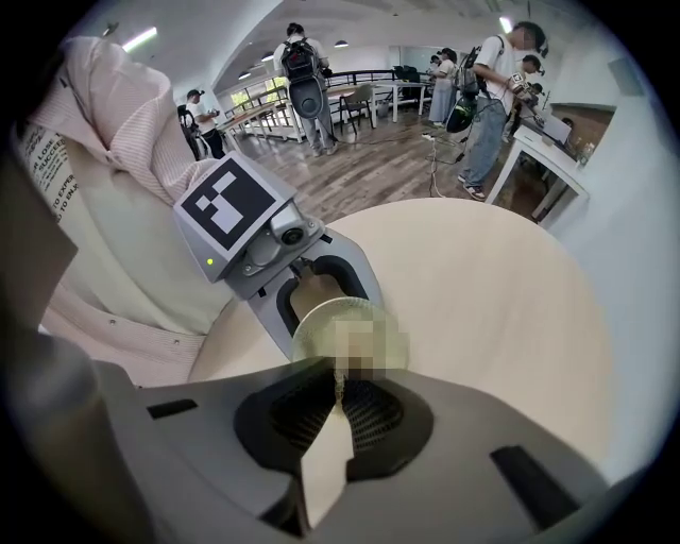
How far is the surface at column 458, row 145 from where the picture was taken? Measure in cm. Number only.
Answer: 174.6
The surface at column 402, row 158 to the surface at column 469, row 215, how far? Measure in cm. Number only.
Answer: 199.0
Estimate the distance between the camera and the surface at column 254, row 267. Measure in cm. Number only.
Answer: 12.5
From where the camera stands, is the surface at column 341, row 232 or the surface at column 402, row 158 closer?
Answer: surface at column 341, row 232
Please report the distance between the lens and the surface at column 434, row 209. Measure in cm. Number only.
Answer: 26.6
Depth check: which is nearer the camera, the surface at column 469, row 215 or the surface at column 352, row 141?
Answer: surface at column 469, row 215
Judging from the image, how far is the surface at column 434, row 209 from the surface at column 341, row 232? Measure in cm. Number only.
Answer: 18.0
